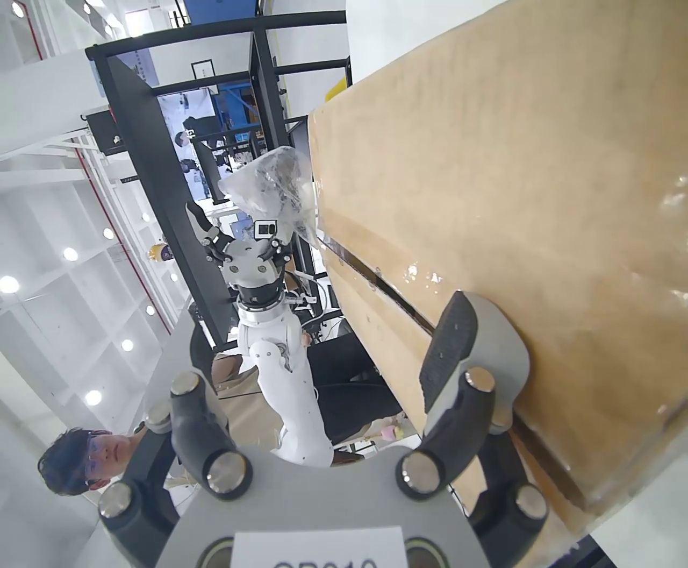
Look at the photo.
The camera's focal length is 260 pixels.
<question>The spot at 237,403 is further than the spot at 176,370 by how much?</question>
<answer>The range offset of the spot at 237,403 beyond the spot at 176,370 is 70.9cm.</answer>
<question>Does the camera see the spot at 403,30 at a greater distance than the spot at 542,263? Return a boolean.</question>
<answer>true</answer>
<question>What is the depth value of the spot at 386,415?</question>
<answer>The distance between the lens and the spot at 386,415 is 80.7cm.</answer>
<question>Report the depth value at the spot at 400,233.</question>
<answer>The camera sees the spot at 400,233 at a depth of 14.0cm.</answer>
<question>The spot at 542,263 from the spot at 386,415, distance?</question>
<answer>The direct distance between the spot at 542,263 and the spot at 386,415 works out to 85.2cm.</answer>
<question>Can you measure the spot at 400,233 to the spot at 403,30?</question>
<answer>In the real scene, the spot at 400,233 and the spot at 403,30 are separated by 35.3cm, point to point.</answer>
<question>I'd like the distance from the camera to the spot at 442,121.</question>
<answer>The range from the camera to the spot at 442,121 is 8.8cm.</answer>
